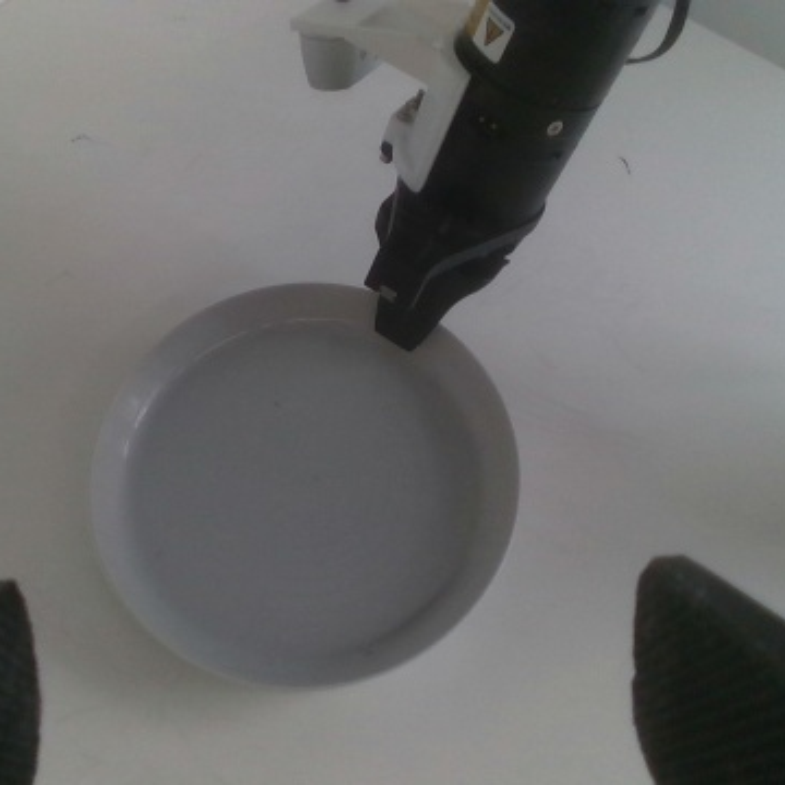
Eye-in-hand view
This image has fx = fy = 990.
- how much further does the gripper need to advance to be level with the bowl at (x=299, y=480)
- 32.5 cm
